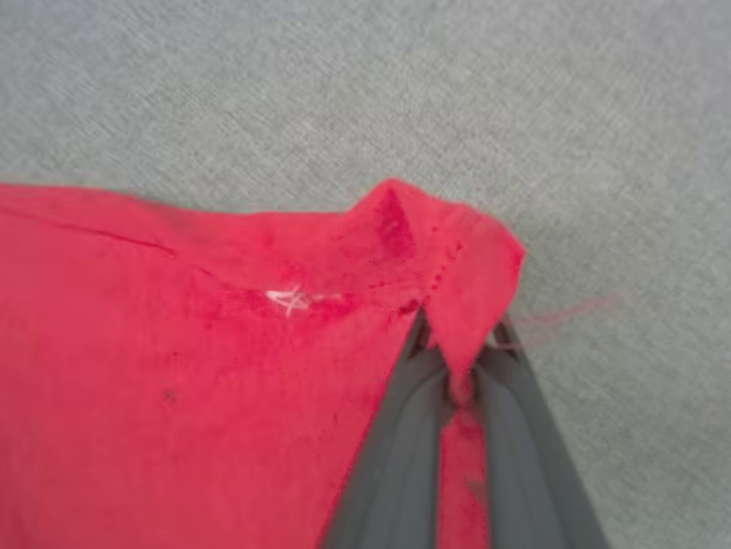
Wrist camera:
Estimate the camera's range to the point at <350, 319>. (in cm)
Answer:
16.7 centimetres
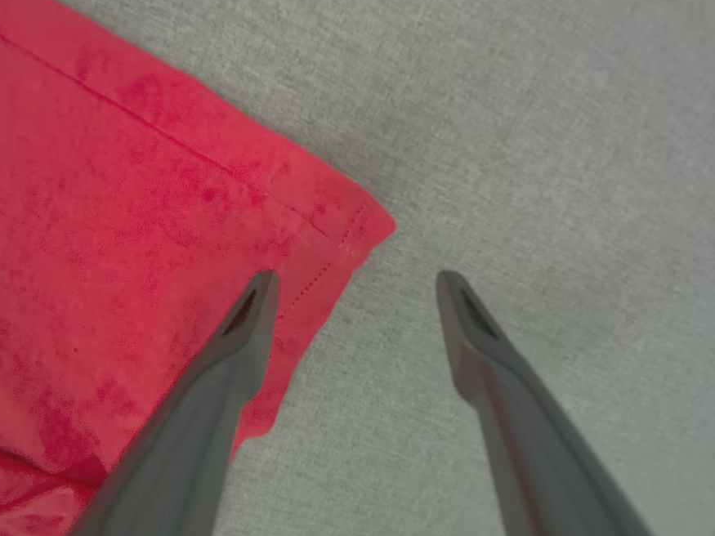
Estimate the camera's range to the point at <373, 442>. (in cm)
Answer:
16.9 centimetres
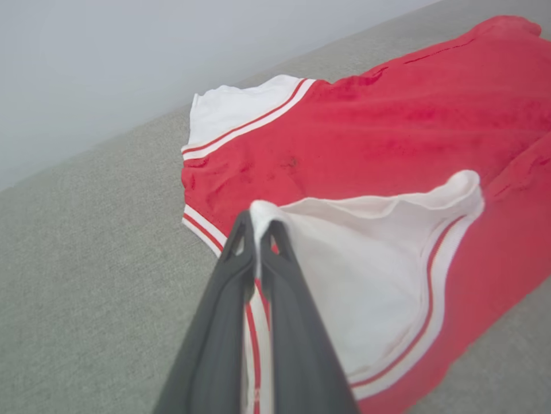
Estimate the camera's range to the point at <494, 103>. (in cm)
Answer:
26.1 centimetres
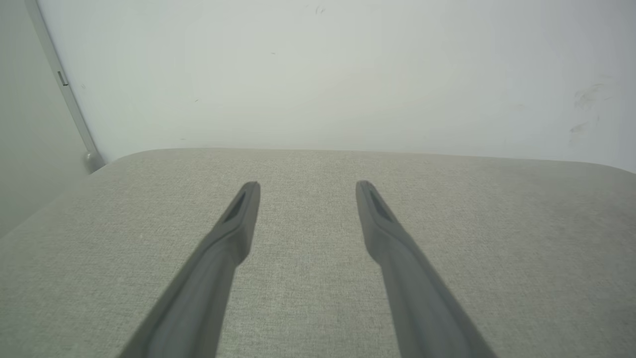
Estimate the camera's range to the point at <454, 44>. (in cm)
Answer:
56.6 centimetres
